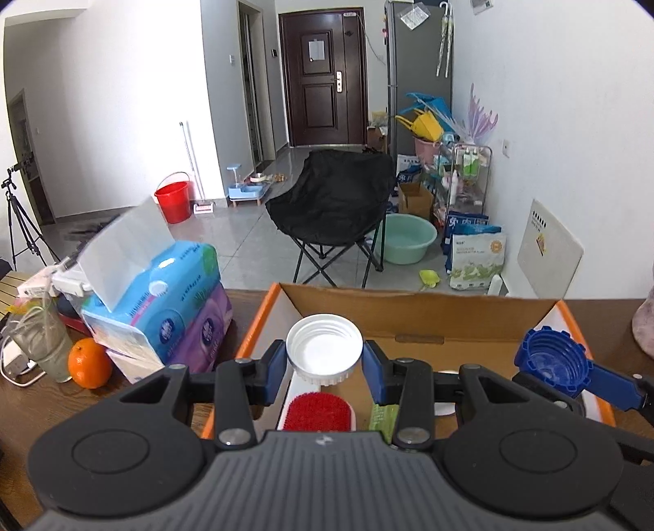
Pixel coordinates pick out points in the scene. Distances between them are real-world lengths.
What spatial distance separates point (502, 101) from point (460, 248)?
0.901m

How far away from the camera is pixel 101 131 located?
2.223 metres

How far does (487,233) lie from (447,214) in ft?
1.017

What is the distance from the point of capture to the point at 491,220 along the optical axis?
5.306 feet

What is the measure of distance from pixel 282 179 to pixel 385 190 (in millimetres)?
1918

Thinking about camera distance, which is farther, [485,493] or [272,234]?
[272,234]

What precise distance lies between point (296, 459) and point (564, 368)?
0.174 metres

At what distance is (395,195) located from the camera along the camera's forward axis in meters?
2.439

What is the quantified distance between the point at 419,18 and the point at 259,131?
227.7 cm

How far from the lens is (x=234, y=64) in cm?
241.2

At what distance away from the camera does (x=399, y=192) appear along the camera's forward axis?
6.957ft

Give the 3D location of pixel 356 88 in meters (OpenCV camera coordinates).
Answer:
(0.438, -2.615, 3.754)

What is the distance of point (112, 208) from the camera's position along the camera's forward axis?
2771 millimetres

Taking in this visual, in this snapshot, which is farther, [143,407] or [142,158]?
[142,158]

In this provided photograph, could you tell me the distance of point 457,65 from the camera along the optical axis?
6.366 ft

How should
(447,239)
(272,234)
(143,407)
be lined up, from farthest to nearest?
(272,234)
(447,239)
(143,407)

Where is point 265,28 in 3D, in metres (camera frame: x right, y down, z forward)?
(-0.767, -3.139, 2.943)

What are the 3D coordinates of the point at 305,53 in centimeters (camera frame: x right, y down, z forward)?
(-28.4, -310.4, 351.1)

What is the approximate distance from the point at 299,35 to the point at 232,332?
178.54 inches

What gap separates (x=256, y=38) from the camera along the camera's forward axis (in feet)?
9.480

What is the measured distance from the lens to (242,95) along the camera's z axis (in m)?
2.706

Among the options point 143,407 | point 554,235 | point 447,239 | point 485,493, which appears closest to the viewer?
point 485,493

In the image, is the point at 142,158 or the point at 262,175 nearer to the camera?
the point at 142,158
